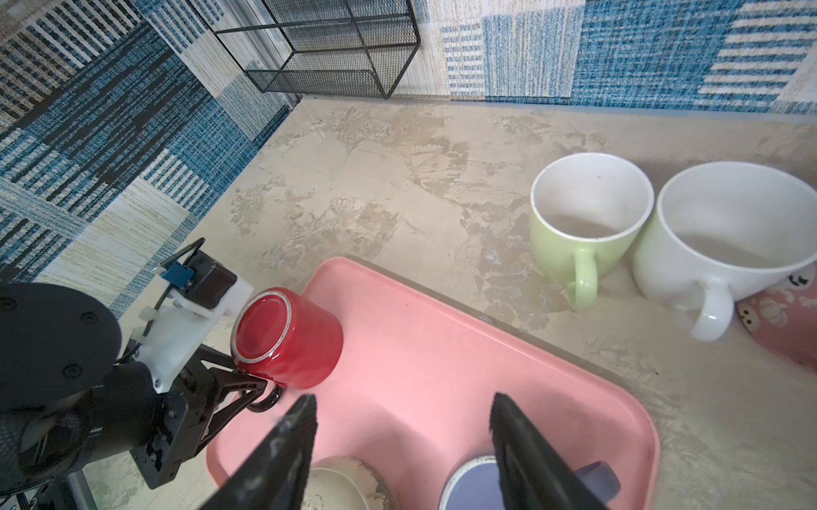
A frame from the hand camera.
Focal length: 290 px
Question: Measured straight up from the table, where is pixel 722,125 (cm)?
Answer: approx. 0.0 cm

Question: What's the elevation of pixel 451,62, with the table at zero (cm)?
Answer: approx. 4.5 cm

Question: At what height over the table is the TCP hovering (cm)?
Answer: approx. 20.7 cm

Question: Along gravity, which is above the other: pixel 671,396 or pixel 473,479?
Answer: pixel 473,479

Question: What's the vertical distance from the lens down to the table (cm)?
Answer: approx. 30.8 cm

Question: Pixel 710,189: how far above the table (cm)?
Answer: approx. 8.0 cm

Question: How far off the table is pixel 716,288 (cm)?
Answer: approx. 8.7 cm

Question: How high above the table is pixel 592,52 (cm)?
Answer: approx. 4.9 cm

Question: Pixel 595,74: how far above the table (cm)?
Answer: approx. 2.2 cm

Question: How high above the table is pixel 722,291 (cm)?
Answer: approx. 8.7 cm

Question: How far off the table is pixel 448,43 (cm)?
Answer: approx. 7.2 cm

